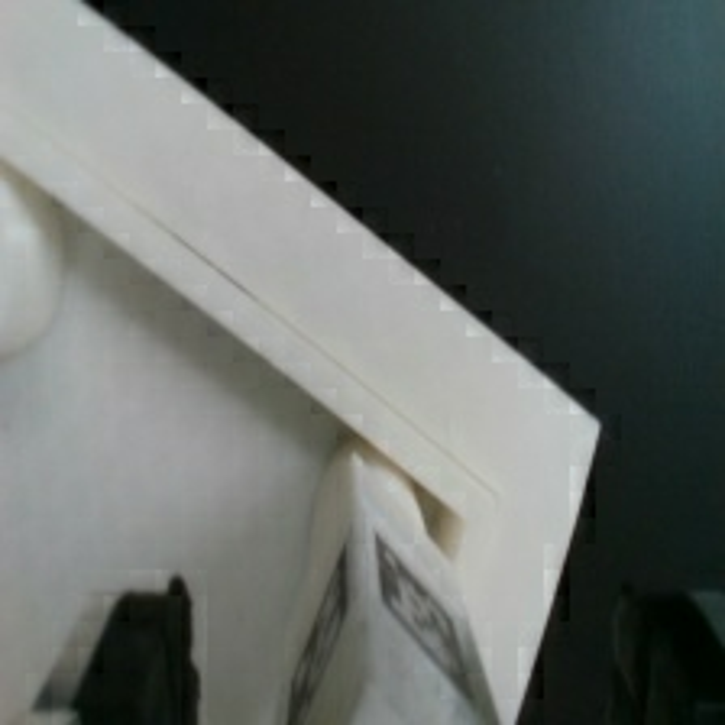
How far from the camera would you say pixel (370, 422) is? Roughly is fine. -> around 0.13 m
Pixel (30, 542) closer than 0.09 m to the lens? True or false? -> false
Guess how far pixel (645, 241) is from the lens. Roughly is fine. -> around 0.15 m
